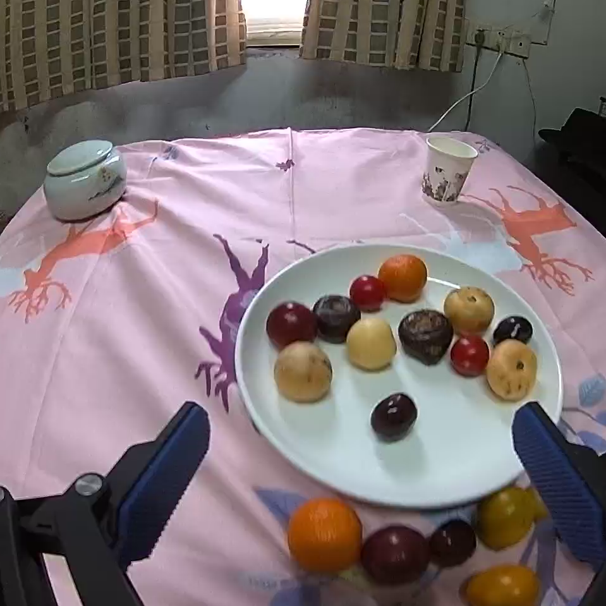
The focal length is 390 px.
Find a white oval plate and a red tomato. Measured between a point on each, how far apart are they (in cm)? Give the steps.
White oval plate: at (455, 457), depth ≈ 24.9 cm
Red tomato: at (470, 354), depth ≈ 29.1 cm
Gap across the image ≈ 7.0 cm
Depth gap = 29.1 − 24.9 = 4.2 cm
Distance = √(gap across the image² + depth gap²) = √(7.0² + 4.2²) = 8.2 cm
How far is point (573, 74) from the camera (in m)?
1.116
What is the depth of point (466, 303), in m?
0.325
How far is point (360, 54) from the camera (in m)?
0.884
